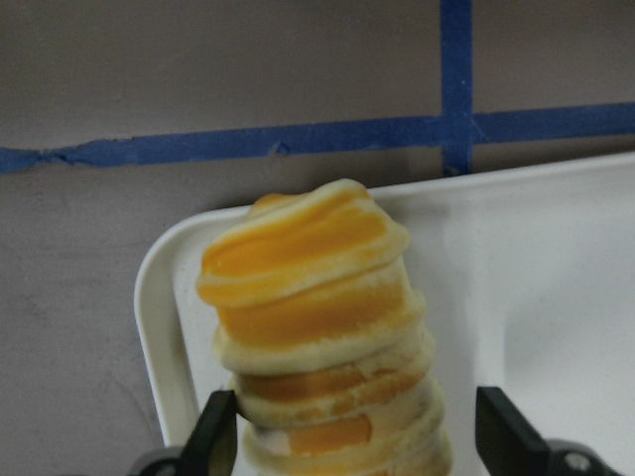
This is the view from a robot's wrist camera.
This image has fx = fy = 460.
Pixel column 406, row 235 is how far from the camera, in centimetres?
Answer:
That's 13.3 cm.
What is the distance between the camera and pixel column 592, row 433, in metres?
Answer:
Approximately 0.168 m.
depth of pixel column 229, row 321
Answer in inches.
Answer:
5.0 in from the camera.
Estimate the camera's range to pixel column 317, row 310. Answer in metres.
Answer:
It's roughly 0.121 m from the lens.
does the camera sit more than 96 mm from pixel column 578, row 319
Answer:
yes
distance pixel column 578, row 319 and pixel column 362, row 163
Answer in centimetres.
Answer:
About 9.3 cm.
